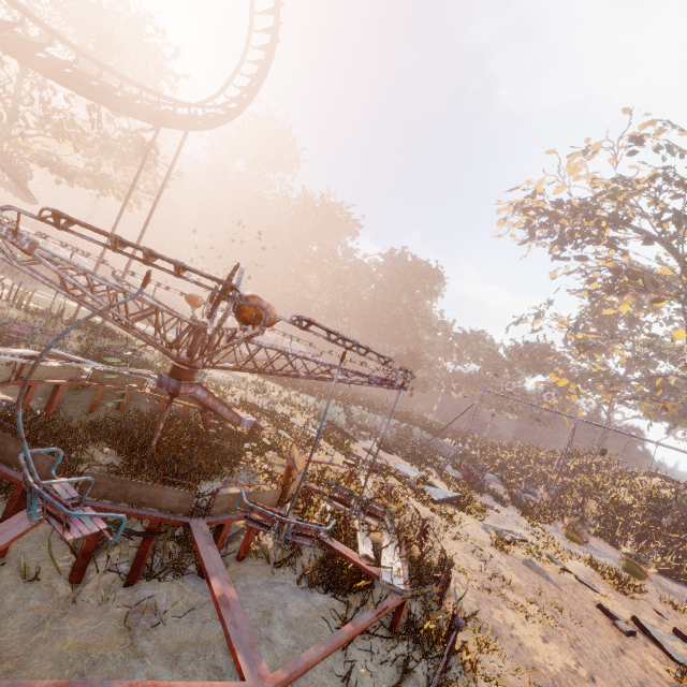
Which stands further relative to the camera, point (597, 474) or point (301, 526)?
point (597, 474)

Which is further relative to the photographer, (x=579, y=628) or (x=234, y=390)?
(x=234, y=390)

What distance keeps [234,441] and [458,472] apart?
18326 millimetres

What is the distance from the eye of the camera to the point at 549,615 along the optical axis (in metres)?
8.00

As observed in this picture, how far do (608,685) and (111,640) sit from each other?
27.5 feet

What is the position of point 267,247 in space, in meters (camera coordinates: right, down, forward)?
(-14.09, -17.89, 63.97)

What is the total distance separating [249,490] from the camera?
8.45 m

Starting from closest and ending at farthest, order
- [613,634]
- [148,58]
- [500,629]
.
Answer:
[500,629], [613,634], [148,58]

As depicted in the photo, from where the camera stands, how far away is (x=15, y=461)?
473cm

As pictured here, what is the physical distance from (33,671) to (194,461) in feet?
16.4

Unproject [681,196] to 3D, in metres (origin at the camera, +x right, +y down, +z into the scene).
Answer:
(19.89, -8.63, 20.23)

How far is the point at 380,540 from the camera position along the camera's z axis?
28.1 feet

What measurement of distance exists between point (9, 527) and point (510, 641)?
815cm

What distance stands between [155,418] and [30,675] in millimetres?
7656

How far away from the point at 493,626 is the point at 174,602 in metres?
5.92

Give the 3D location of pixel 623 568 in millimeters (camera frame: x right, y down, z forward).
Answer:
(12542, 10086, 15406)

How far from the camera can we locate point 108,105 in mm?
13773

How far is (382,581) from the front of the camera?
5.42 m

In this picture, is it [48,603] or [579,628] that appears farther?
[579,628]

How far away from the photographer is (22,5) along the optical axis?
32.0ft

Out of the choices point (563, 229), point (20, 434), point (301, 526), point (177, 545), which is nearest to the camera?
point (20, 434)

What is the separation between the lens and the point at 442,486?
59.2 ft

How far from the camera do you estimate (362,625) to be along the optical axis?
4.43m
